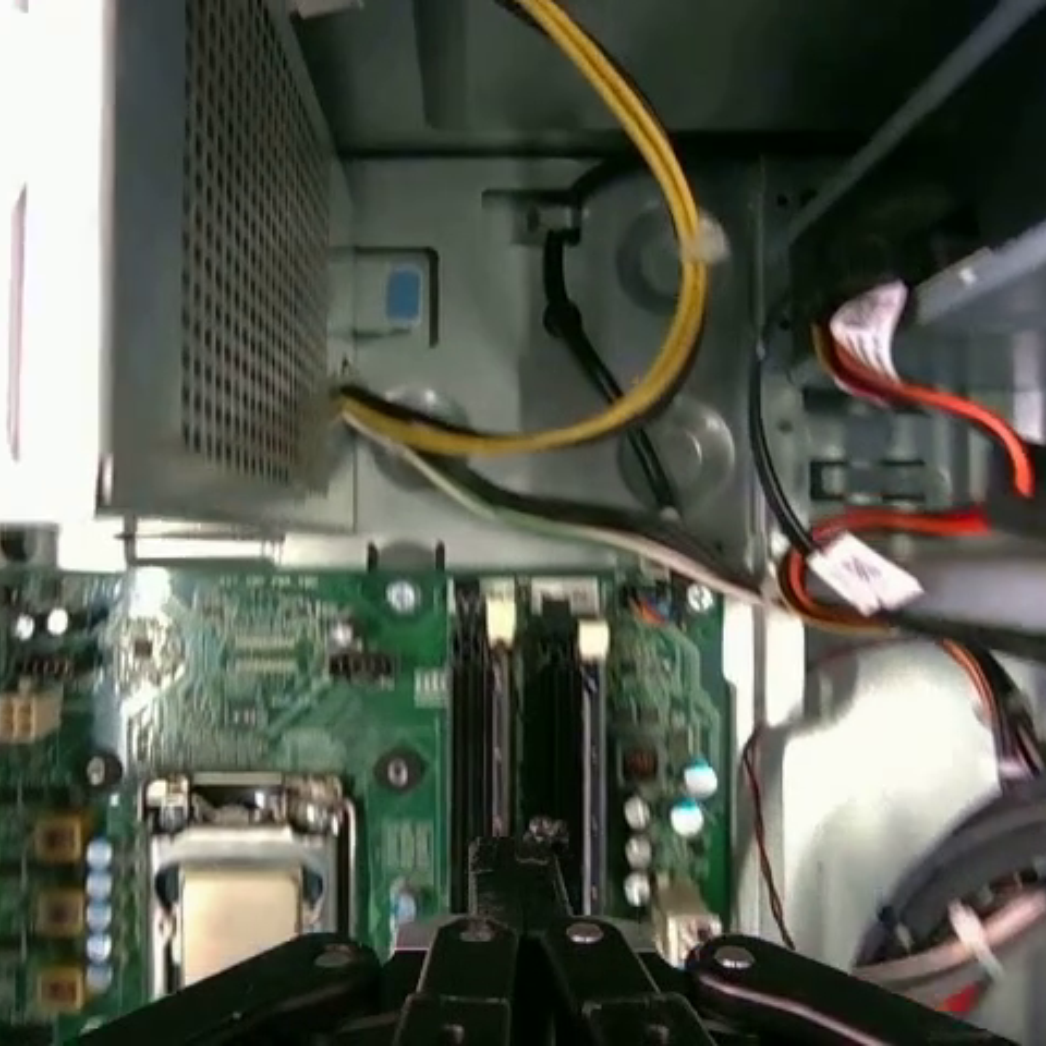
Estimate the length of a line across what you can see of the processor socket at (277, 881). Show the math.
Physical size ≈ 5.0 cm
Endpoints: (150, 886), (357, 878)
Size in the image = sqrt((357 - 150)^2 + (886 - 878)^2) = 207 px
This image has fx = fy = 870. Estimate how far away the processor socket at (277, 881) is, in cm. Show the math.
Distance = focal length * physical size / size in the image = 870 * 5.0 / 207 = 21.0 cm
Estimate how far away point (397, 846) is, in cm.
21.4
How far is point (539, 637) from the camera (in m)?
0.208
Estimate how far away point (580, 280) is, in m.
0.226
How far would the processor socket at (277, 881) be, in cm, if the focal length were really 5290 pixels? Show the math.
Distance = focal length * physical size / size in the image = 5290 * 5.0 / 207 = 127.8 cm
